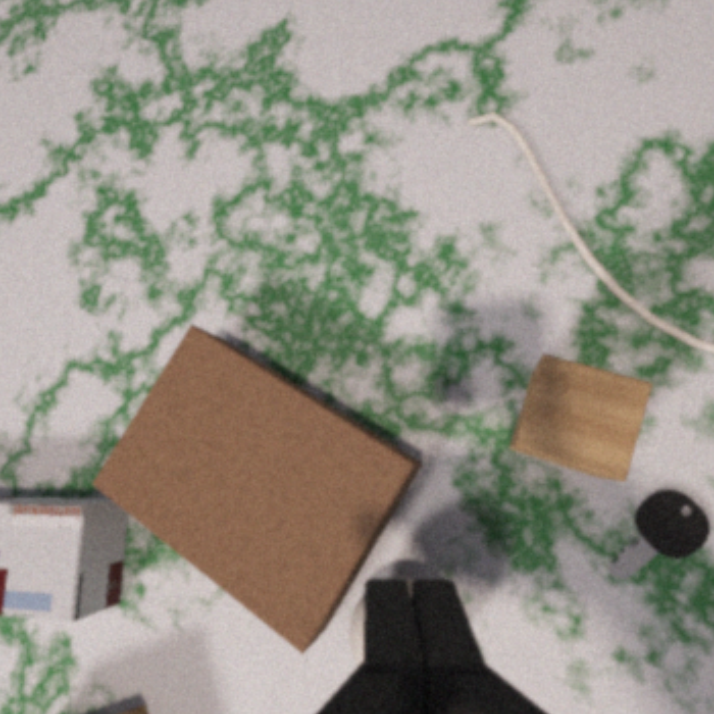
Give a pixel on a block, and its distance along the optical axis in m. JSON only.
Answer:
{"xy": [582, 417], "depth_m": 0.164}

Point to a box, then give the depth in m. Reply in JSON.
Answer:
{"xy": [258, 484], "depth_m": 0.202}

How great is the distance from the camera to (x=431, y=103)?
0.252 m

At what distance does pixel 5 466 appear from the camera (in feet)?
0.886

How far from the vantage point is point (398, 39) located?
264 mm

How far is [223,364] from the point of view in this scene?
217mm

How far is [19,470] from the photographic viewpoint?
0.267m

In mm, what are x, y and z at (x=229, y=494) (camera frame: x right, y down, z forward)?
(-51, 57, 204)

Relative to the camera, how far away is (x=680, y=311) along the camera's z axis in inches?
8.05

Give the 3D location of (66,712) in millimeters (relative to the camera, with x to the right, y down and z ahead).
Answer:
(-134, 166, 234)

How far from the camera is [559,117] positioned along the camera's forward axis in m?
0.234

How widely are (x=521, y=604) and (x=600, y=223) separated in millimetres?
164

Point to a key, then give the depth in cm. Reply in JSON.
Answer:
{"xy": [664, 531], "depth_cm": 18.8}

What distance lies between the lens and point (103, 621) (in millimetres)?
239
